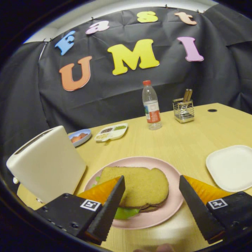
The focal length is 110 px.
the white divided dish at (x=111, y=131) depth value (m): 0.57
the surface at (x=233, y=61) observed depth (m): 0.47
depth reading for the pale wooden worktop at (x=194, y=140) (m): 0.31
the white divided dish at (x=111, y=131) to the pale wooden worktop at (x=194, y=140) straight line (m): 0.39
closer: the surface at (x=143, y=75) or the white square tray at (x=237, y=168): white square tray at (x=237, y=168)
line length the white square tray at (x=237, y=168) to the pink plate at (x=169, y=210) (m): 0.18
camera range to the pink plate at (x=169, y=210) (m): 0.12
the surface at (x=130, y=44) ↔ the surface at (x=143, y=75) distance (m): 0.35
